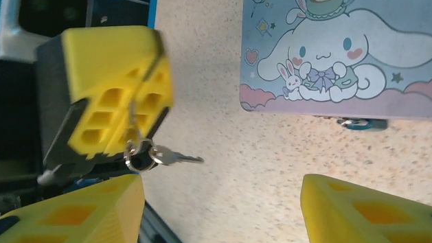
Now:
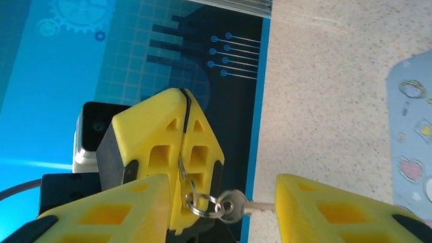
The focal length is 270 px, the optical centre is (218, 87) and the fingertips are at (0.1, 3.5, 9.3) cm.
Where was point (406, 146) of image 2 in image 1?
[250, 40]
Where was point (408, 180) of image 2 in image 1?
[249, 65]
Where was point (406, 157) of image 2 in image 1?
[250, 48]
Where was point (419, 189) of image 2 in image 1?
[254, 69]
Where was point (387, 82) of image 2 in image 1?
out of view
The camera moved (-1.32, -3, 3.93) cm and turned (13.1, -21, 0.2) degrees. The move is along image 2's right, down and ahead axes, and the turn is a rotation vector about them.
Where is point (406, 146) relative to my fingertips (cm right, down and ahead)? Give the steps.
Match in image 1: (250, 40)
Lens distortion: small
Corrected for the turn = (250, 40) rotated by (-13.1, 21, -0.2) degrees = (359, 101)
Shift in x = 359 - 406 = -47 px
Pixels from centre = 359 - 218 = 141 px
Depth = (focal length * move right - pixels from centre * move ahead) / shift = (270 * (-1.32) - 141 * 3.93) / (-47) = (-356.4 - 554.13) / (-47) = -910.53 / (-47) = 19.4 cm
Right of the camera: about 13.8 cm
Down from the camera: about 4.3 cm
Offset = (right, down, depth) - fingertips = (13.8, 4.3, 19.4) - (0.1, 3.5, 9.3) = (13.7, 0.8, 10.1) cm
Is that point where the fingertips would close? no
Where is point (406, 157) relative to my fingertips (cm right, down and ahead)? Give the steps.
Match in image 1: (250, 48)
Lens distortion: small
Corrected for the turn = (250, 48) rotated by (-13.1, 21, -0.2) degrees = (360, 110)
Shift in y = 110 - 157 = -47 px
Pixels from centre = 110 - 87 = 23 px
Depth = (focal length * move down - pixels from centre * move ahead) / shift = (270 * (-3) - 23 * 3.93) / (-47) = (-810 - 90.39) / (-47) = -900.39 / (-47) = 19.2 cm
Right of the camera: about 13.7 cm
Down from the camera: about 5.0 cm
Offset = (right, down, depth) - fingertips = (13.7, 5.0, 19.2) - (0.1, 3.5, 9.3) = (13.6, 1.5, 9.9) cm
Is that point where the fingertips would close? no
